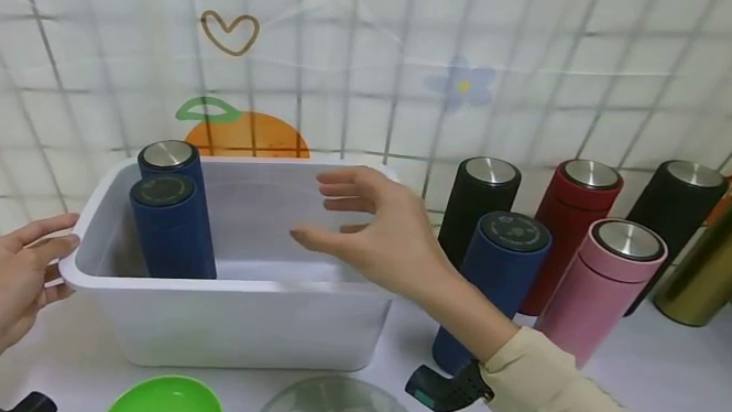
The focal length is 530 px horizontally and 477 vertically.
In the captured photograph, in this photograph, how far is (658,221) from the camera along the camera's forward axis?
63.5 centimetres

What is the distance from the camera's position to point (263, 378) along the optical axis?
0.574 metres

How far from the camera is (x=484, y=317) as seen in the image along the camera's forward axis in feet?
1.232

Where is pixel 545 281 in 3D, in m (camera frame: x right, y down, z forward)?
(0.204, 0.097, 0.647)

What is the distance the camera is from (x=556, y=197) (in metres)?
0.602

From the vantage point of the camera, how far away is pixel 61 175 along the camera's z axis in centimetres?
61.3

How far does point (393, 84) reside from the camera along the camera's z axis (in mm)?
558

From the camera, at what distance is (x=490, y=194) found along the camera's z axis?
0.577 m

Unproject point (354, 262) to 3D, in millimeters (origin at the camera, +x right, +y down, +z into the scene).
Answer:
(-9, 46, 387)

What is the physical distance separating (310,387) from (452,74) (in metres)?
0.393

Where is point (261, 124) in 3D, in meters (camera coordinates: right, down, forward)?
(-0.119, -0.103, 0.589)

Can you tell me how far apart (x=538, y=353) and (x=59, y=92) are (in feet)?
1.728

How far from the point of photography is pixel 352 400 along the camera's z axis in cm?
56.6

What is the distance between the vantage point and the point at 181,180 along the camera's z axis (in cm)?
48.5

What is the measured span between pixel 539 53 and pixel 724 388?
1.516 feet
